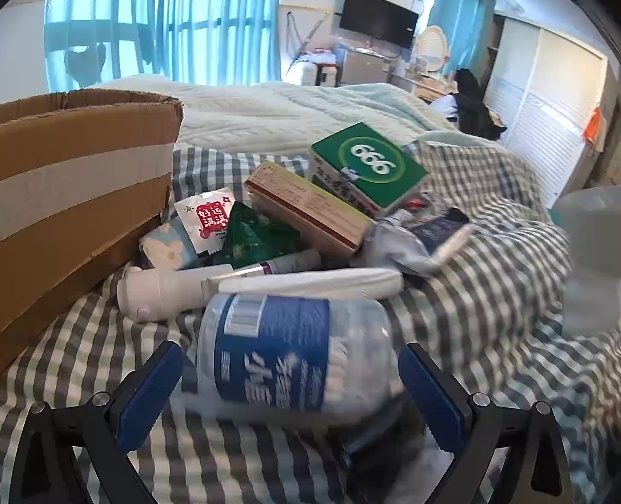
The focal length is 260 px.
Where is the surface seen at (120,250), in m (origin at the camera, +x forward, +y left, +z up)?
(0.178, 0.159, 0.004)

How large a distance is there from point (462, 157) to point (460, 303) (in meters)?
0.302

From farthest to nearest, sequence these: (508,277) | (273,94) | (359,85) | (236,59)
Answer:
(236,59) → (359,85) → (273,94) → (508,277)

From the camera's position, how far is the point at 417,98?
24.68 inches

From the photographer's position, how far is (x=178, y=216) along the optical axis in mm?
226

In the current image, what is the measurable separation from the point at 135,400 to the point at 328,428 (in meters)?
0.118

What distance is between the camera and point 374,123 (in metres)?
0.519

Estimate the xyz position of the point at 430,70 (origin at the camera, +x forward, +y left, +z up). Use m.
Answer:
(1.897, -1.198, 1.774)

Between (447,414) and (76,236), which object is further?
(76,236)

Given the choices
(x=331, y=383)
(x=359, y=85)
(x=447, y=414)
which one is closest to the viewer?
(x=447, y=414)

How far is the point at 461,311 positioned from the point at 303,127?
322 mm

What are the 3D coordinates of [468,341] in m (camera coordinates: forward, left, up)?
(0.163, -0.120, -0.065)

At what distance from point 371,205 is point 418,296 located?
0.078m

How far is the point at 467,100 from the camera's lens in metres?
1.410

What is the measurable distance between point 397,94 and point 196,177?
64.9 cm

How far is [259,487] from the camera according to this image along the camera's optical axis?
10.3 cm

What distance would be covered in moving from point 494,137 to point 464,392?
2.220m

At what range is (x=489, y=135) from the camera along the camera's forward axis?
1.497 m

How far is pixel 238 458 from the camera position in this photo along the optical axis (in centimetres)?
11.5

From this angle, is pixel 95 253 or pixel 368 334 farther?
pixel 95 253

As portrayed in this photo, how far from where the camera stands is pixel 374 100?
663 mm

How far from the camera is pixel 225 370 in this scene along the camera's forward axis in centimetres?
10.0
